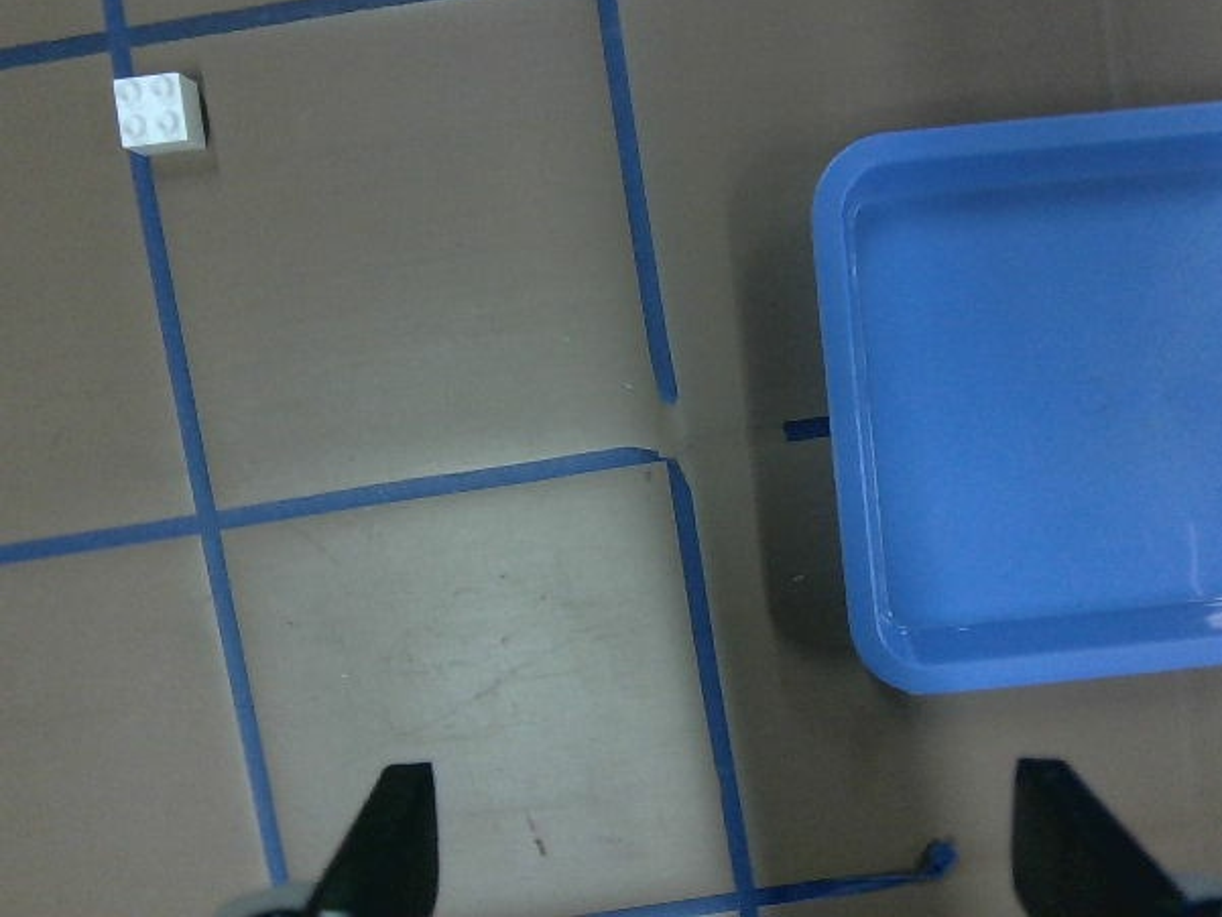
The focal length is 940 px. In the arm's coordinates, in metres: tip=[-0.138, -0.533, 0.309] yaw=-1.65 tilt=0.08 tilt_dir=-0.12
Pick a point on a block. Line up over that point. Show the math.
Block: pixel (159, 114)
Spot straight below the gripper: (684, 523)
Offset right in the picture: about -0.245 m
Offset up in the picture: about 0.203 m
Picture right, in the arm's axes = (cos(yaw), sin(yaw)) = (cos(-1.65), sin(-1.65)) = (-0.079, -0.997)
Picture up, in the arm's axes = (-sin(yaw), cos(yaw)) = (0.997, -0.079)
Move = offset right * picture right + offset up * picture up = -0.245 * (-0.079, -0.997) + 0.203 * (0.997, -0.079) = (0.222, 0.228) m
Target = tip + move = (-0.138, -0.533) + (0.222, 0.228) = (0.084, -0.305) m
Length of the move = sqrt(0.222^2 + 0.228^2) = 0.318 m
Lined up before the move (within 0.02 m)? 0.318 >= 0.02, so no
